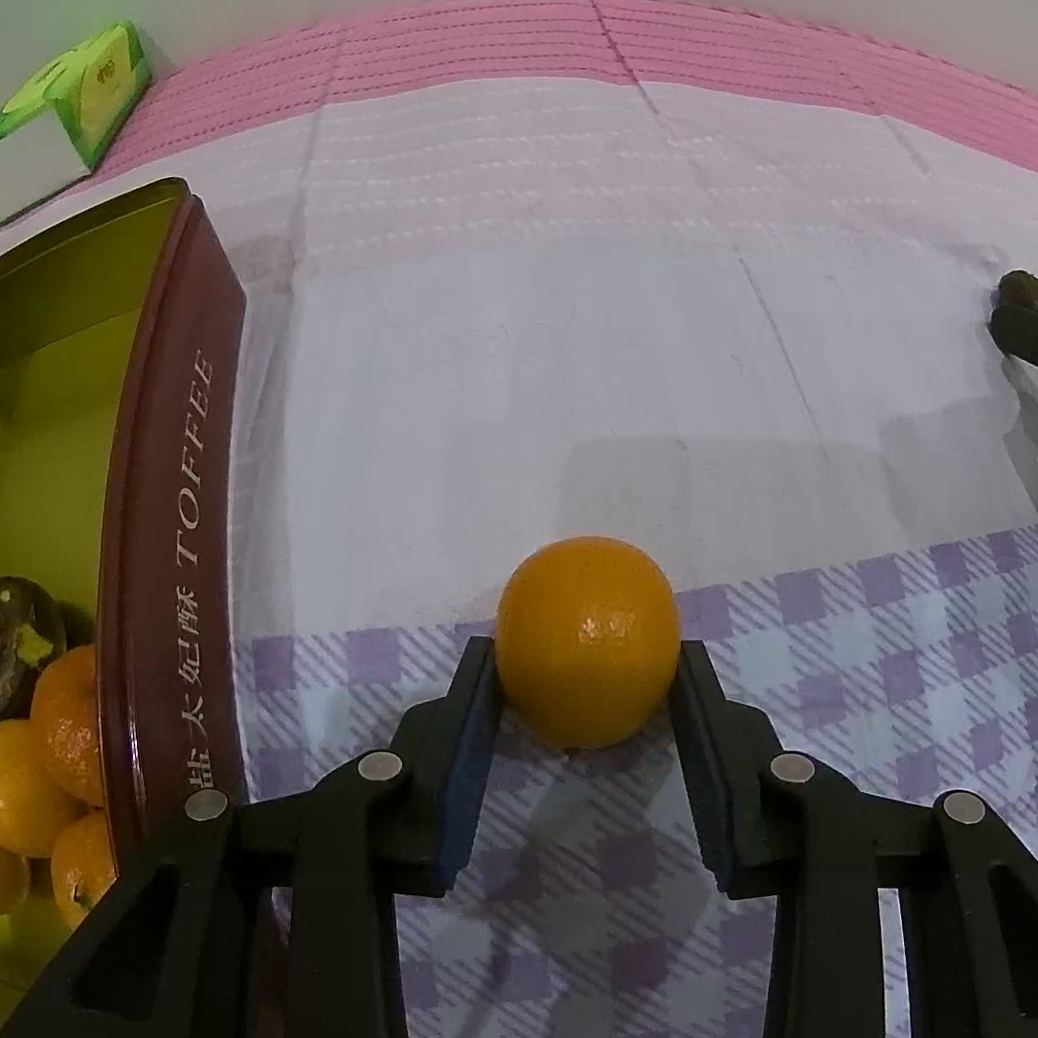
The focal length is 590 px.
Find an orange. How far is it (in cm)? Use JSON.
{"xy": [588, 629], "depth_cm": 9.8}
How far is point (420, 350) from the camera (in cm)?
15.7
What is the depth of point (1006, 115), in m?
0.298
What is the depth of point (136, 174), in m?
0.200
